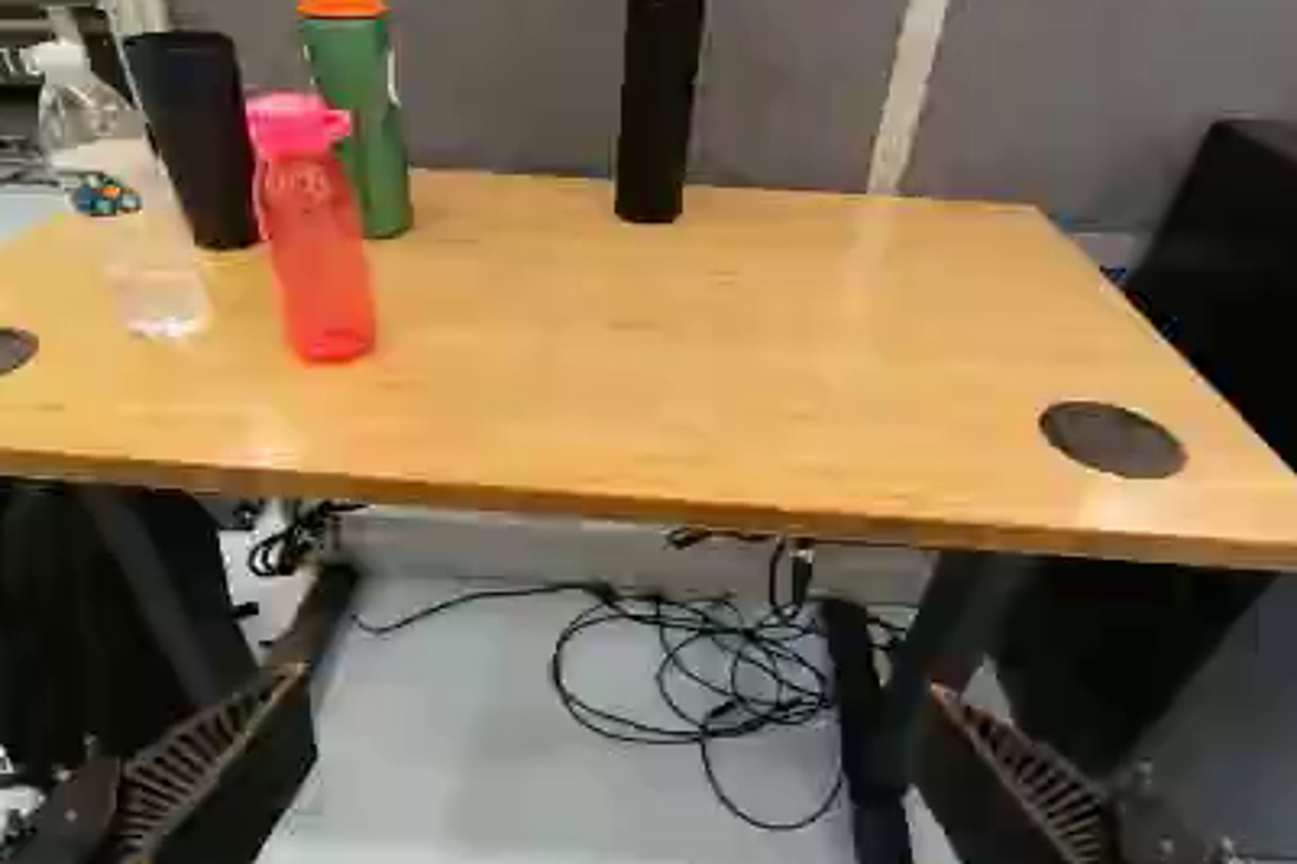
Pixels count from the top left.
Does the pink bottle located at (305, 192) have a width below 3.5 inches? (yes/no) yes
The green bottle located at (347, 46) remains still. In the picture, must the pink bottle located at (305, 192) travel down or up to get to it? up
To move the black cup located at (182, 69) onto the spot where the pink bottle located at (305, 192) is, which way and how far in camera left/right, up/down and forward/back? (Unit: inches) right by 5.8 inches, down by 6.0 inches and back by 4.4 inches
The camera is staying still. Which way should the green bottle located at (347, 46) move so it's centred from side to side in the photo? right
